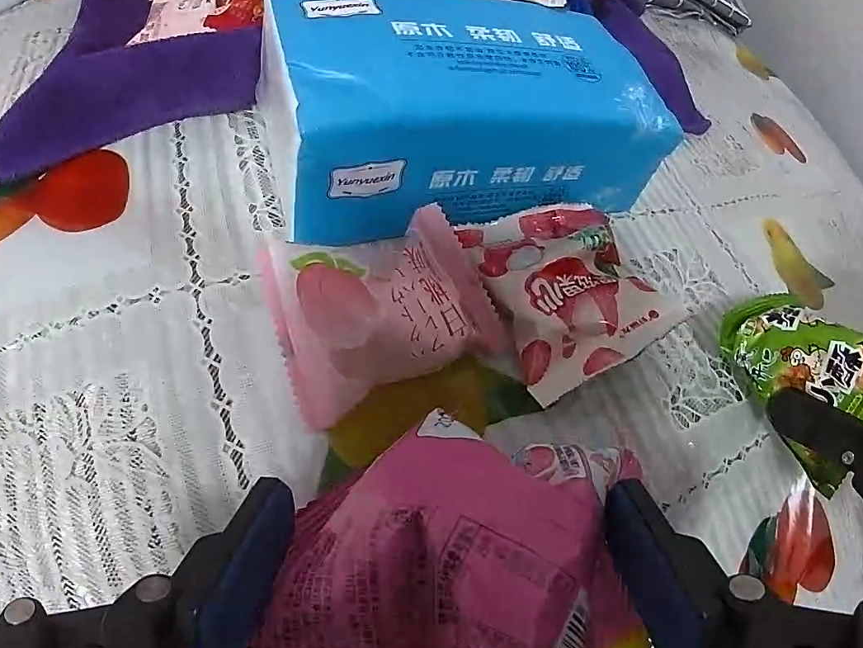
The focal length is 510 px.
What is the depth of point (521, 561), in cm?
9.0
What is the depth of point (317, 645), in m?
0.087
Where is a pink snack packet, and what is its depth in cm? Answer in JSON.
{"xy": [391, 310], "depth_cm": 13.8}
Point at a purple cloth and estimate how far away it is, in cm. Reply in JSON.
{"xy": [102, 90], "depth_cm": 14.8}
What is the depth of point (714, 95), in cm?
32.9
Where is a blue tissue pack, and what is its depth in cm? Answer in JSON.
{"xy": [396, 101], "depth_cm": 13.2}
